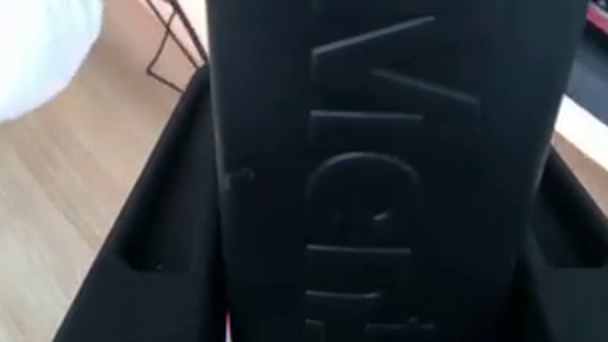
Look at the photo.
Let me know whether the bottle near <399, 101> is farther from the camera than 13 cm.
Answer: No.
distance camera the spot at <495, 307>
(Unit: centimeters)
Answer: 8.2 cm.
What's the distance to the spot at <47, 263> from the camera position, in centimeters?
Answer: 27.9 cm.
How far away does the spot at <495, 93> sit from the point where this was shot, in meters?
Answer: 0.063 m.
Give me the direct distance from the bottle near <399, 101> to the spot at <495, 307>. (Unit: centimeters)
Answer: 3.3 cm.
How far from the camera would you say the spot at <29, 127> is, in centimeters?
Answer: 34.9 cm.
